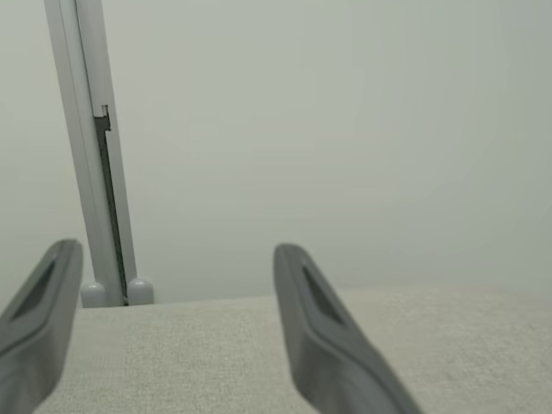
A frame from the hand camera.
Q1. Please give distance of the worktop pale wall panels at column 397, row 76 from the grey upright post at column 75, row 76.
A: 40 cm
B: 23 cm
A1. A

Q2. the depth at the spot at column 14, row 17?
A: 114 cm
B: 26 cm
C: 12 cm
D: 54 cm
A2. D

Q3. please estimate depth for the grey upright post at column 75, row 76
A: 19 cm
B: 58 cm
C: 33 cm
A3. B

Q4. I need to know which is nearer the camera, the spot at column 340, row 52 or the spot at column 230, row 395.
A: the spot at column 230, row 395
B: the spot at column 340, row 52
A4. A

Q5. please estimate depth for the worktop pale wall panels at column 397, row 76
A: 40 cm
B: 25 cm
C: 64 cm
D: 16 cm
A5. C

